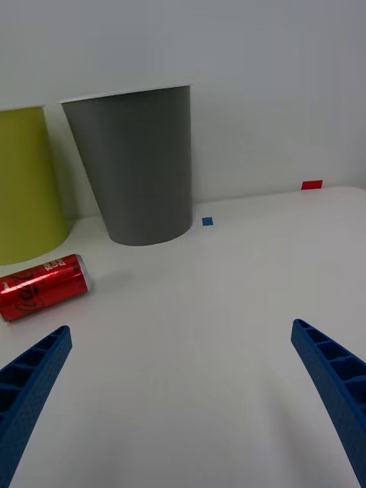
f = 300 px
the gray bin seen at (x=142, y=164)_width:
16.9 cm
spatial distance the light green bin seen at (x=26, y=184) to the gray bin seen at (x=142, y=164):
18.4 cm
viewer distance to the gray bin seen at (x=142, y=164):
42.5 cm
